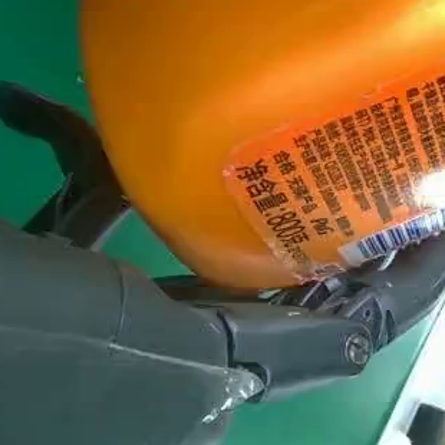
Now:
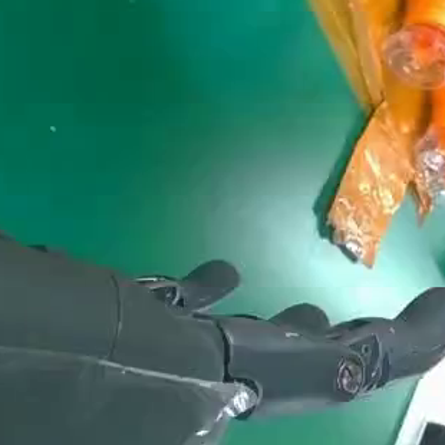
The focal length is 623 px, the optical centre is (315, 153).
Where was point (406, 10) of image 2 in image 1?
out of view
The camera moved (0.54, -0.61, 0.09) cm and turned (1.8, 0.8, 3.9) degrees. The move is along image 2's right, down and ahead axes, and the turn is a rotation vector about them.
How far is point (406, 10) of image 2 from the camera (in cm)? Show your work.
Match in image 1: out of view, so can't triangulate
Depth ≈ 52.9 cm
